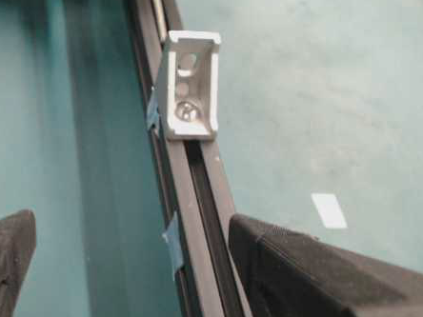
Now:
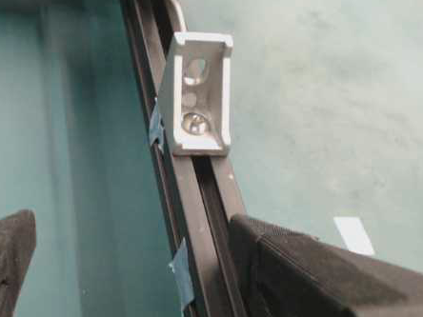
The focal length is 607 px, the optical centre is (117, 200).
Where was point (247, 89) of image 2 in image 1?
[237, 75]
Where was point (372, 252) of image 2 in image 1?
[345, 226]
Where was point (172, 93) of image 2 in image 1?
[167, 85]
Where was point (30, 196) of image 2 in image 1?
[40, 174]
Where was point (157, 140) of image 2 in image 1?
[154, 125]
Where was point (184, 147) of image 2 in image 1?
[177, 132]
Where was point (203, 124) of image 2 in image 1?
[194, 111]
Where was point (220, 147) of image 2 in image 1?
[208, 132]
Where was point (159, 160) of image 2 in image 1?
[155, 144]
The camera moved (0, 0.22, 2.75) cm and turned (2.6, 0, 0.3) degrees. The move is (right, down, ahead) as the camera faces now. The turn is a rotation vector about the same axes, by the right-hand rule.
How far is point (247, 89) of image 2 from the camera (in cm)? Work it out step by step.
In image 1: (237, 75)
Lens distortion: small
Without the rotation = (237, 75) rotated by (-2.6, 0, -0.3) degrees = (235, 103)
Shift in y = 103 - 89 = 14 px
Pixels from centre = 103 - 200 = -97 px
Depth = (focal length * move down - pixels from centre * move ahead) / shift = (607 * 0.22 - (-97) * 2.75) / 14 = (133.54 - (-266.75)) / 14 = 400.29 / 14 = 28.6 cm
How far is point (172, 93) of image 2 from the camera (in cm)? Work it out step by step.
In image 1: (167, 85)
Lens distortion: small
Without the rotation = (167, 85) rotated by (-2.6, 0, -0.3) degrees = (166, 113)
Shift in y = 113 - 93 = 20 px
Pixels from centre = 113 - 200 = -87 px
Depth = (focal length * move down - pixels from centre * move ahead) / shift = (607 * 0.22 - (-87) * 2.75) / 20 = (133.54 - (-239.25)) / 20 = 372.79 / 20 = 18.6 cm
